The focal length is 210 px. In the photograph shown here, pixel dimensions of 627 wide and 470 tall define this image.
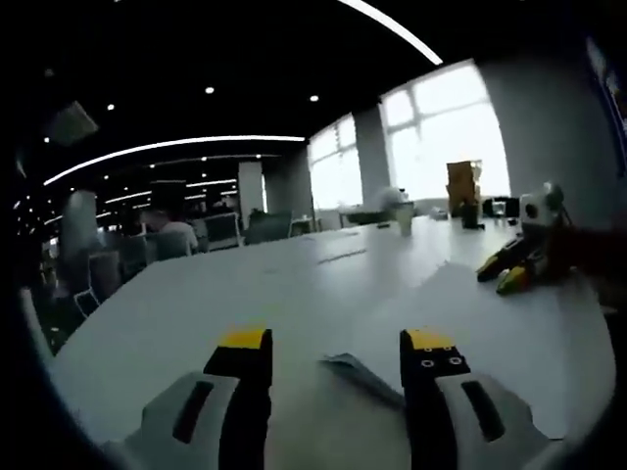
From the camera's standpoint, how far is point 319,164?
14.207ft

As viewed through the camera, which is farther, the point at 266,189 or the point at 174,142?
the point at 266,189

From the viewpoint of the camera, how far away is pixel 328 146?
13.187 feet

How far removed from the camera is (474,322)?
0.530 ft

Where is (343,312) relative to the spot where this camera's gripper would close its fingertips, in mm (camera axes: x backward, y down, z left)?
(-118, 45, -18)

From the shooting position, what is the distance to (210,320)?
227 millimetres

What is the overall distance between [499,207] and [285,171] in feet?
18.777

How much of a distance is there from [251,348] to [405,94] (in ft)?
10.943

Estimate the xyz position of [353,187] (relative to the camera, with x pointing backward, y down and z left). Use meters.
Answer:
(-3.574, -0.845, -0.399)

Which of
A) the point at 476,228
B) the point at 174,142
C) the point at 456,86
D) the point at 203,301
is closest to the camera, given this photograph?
the point at 203,301

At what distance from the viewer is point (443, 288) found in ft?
0.858

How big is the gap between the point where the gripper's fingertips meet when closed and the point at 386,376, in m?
0.071

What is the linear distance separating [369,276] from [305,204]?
15.681 ft

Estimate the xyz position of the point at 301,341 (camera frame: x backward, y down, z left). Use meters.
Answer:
(-0.187, 0.106, 0.029)

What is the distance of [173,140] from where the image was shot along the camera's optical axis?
2.666 m

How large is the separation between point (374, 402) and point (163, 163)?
5.588 m

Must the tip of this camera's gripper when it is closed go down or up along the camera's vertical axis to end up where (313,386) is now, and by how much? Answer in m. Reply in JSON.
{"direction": "down", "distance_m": 0.061}

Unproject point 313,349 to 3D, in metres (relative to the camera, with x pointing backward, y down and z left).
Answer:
(-0.173, 0.107, 0.016)

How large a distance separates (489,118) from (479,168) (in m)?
0.969

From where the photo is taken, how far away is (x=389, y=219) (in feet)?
8.134

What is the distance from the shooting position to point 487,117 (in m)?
1.532

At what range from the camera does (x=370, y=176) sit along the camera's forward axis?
3.177 m

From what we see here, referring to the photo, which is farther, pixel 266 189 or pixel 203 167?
pixel 266 189

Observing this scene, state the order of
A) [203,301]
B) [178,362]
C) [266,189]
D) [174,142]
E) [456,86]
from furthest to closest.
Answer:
[266,189]
[174,142]
[456,86]
[203,301]
[178,362]

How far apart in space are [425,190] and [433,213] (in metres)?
1.198

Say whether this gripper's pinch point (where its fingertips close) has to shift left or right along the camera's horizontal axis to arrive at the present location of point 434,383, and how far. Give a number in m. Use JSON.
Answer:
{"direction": "right", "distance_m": 0.045}

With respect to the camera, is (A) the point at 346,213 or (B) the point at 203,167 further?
(B) the point at 203,167
